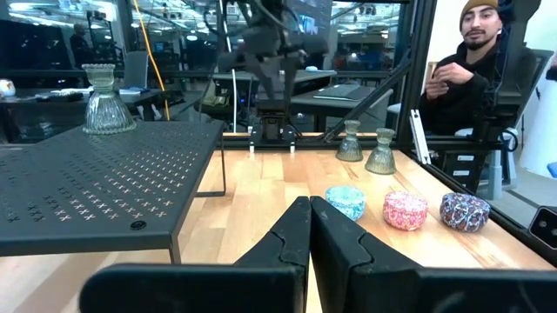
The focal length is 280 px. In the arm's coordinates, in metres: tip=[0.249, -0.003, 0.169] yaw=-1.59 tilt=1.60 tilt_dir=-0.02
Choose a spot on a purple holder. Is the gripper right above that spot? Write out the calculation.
Purple holder: at (463, 209)
Going straight down, the gripper lands at: (300, 307)
Offset right in the image: about 0.258 m
Offset up in the image: about 0.267 m
Image right, in the arm's axes = (cos(yaw), sin(yaw)) = (cos(-1.59), sin(-1.59)) = (-0.019, -1.000)
Image up, in the arm's axes = (-sin(yaw), cos(yaw)) = (1.000, -0.019)
Move = offset right * image right + offset up * image up = 0.258 * (-0.019, -1.000) + 0.267 * (1.000, -0.019) = (0.262, -0.263) m
Target = tip + move = (0.249, -0.003) + (0.262, -0.263) = (0.511, -0.266) m
Distance to move = sqrt(0.262^2 + (-0.263)^2) = 0.371 m
Lined up (within 0.02 m)? 0.371 >= 0.02, so no
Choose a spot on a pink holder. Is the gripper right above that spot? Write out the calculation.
Pink holder: at (405, 205)
Going straight down, the gripper lands at: (300, 307)
Offset right in the image: about 0.176 m
Offset up in the image: about 0.276 m
Image right, in the arm's axes = (cos(yaw), sin(yaw)) = (cos(-1.59), sin(-1.59)) = (-0.019, -1.000)
Image up, in the arm's axes = (-sin(yaw), cos(yaw)) = (1.000, -0.019)
Move = offset right * image right + offset up * image up = 0.176 * (-0.019, -1.000) + 0.276 * (1.000, -0.019) = (0.273, -0.181) m
Target = tip + move = (0.249, -0.003) + (0.273, -0.181) = (0.522, -0.184) m
Distance to move = sqrt(0.273^2 + (-0.181)^2) = 0.328 m
Lined up (within 0.02 m)? 0.328 >= 0.02, so no
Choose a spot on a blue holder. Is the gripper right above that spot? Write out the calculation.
Blue holder: at (345, 196)
Going straight down, the gripper lands at: (300, 307)
Offset right in the image: about 0.091 m
Offset up in the image: about 0.299 m
Image right, in the arm's axes = (cos(yaw), sin(yaw)) = (cos(-1.59), sin(-1.59)) = (-0.019, -1.000)
Image up, in the arm's axes = (-sin(yaw), cos(yaw)) = (1.000, -0.019)
Move = offset right * image right + offset up * image up = 0.091 * (-0.019, -1.000) + 0.299 * (1.000, -0.019) = (0.297, -0.097) m
Target = tip + move = (0.249, -0.003) + (0.297, -0.097) = (0.546, -0.100) m
Distance to move = sqrt(0.297^2 + (-0.097)^2) = 0.312 m
Lined up (within 0.02 m)? 0.312 >= 0.02, so no
